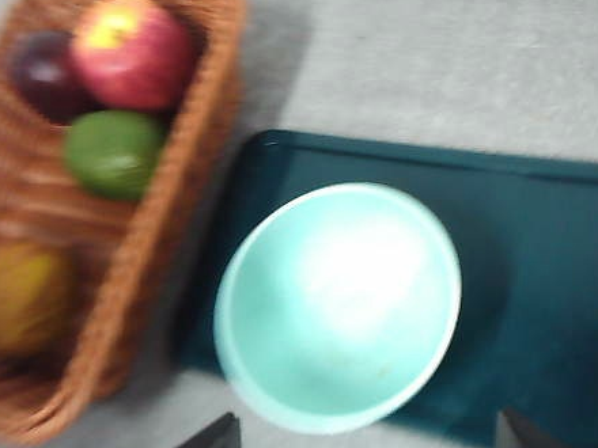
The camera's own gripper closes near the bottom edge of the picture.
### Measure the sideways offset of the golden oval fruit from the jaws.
Maybe 201 millimeters to the left.

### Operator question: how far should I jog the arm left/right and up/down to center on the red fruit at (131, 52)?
141 millimeters to the left and 69 millimeters up in the gripper frame.

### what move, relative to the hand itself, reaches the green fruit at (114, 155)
149 millimeters to the left, 12 millimeters up and 265 millimeters forward, gripper frame.

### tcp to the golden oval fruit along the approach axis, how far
Estimated 224 millimeters.

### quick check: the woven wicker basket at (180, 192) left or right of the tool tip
I'm going with left.

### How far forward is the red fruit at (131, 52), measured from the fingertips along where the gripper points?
It's 292 millimeters.

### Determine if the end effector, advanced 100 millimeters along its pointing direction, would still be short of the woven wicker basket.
Yep.

